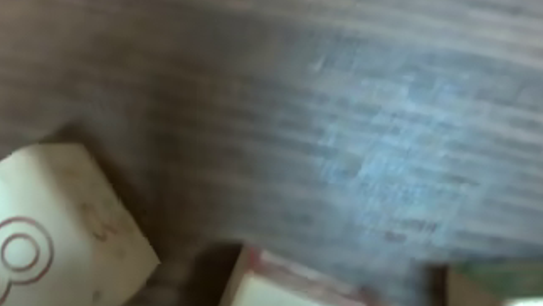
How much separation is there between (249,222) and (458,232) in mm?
46

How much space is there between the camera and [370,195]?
0.12 meters

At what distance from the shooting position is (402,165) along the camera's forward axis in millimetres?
120

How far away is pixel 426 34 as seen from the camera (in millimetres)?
121

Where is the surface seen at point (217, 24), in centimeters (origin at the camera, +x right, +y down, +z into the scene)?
(-1.2, -2.8, 11.9)

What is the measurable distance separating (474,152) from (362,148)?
0.03m

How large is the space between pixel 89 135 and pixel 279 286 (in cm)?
5.5

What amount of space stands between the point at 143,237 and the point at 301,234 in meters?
0.03

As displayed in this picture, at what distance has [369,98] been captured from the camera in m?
0.12

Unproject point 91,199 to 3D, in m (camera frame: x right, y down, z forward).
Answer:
(-0.034, 0.009, 0.102)

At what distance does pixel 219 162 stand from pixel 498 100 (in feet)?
0.21

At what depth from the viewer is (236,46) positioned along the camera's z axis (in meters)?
0.12

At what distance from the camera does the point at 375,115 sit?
0.12 metres

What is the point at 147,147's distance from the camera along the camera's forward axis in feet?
0.39

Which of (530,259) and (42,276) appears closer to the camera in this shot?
(42,276)

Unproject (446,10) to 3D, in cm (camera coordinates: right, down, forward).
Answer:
(3.8, -3.1, 12.1)

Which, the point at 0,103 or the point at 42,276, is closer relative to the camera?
the point at 42,276

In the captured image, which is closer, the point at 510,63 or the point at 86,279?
the point at 86,279

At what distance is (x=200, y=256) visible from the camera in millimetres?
119

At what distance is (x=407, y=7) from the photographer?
0.12m

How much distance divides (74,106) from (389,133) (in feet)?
0.23
